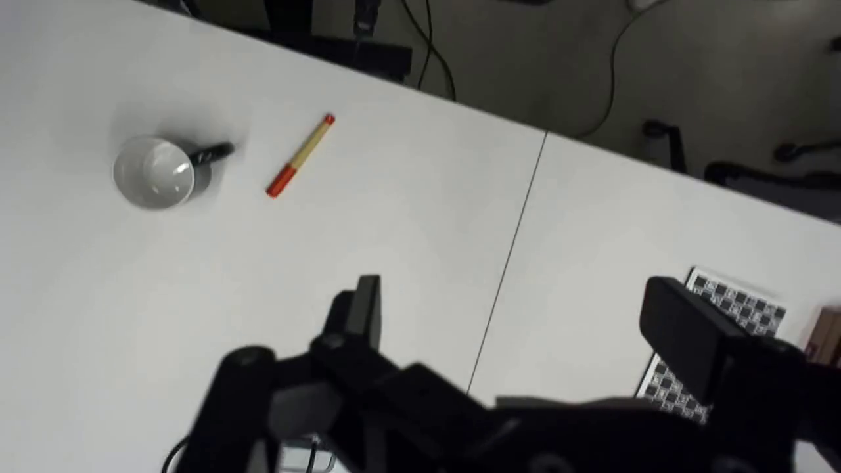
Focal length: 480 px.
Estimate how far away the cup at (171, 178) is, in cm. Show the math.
Real span ≈ 8.1 cm
Edge pixels: (169, 208), (174, 143)
Span in the image = √((174 - 169)² + (208 - 143)²) = 65 px
Depth = focal length × real span / span in the image = 480 × 8.1 / 65 = 59.8 cm
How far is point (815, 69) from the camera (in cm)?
157.9
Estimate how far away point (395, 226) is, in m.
0.67
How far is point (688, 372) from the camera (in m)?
0.14
